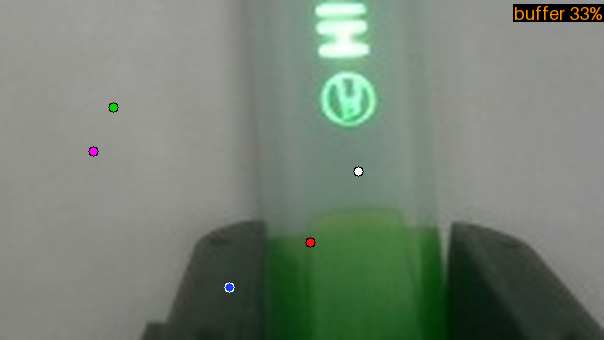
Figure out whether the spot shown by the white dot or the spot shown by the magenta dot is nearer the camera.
The spot shown by the white dot
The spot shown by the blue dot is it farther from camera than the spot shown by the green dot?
No
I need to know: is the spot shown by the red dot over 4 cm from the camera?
Yes
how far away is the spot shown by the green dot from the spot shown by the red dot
About 4.8 cm
